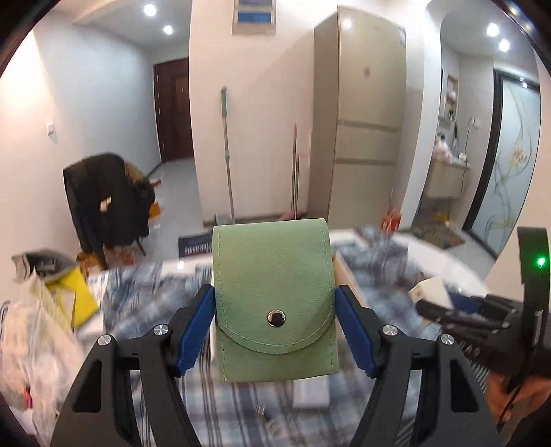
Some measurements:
* **farther item, point (328, 330) vs point (317, 97):** point (317, 97)
* **point (131, 97) to point (270, 259) depth separation:** 2.04m
* **point (298, 334) range from camera:** 0.10m
* **viewer distance to point (182, 182):** 2.84m
* **point (146, 81) depth:** 2.56m
